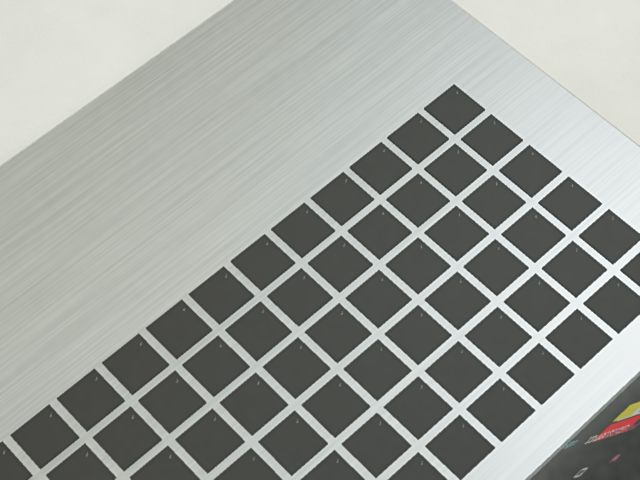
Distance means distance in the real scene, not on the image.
- How far from the spot at (591,231) is the spot at (206,124)?
- Roughly 145 mm.
- The spot at (206,124) is how far from the camera?
- Roughly 537 mm.
- Tell me the distance between the spot at (19,139) and the spot at (580,359).
- Roughly 224 mm.
- Find the depth of the spot at (591,231).
- Roughly 510 mm.
- Which one is more distant from the lens: the spot at (580,359) or the spot at (303,16)?
- The spot at (303,16).
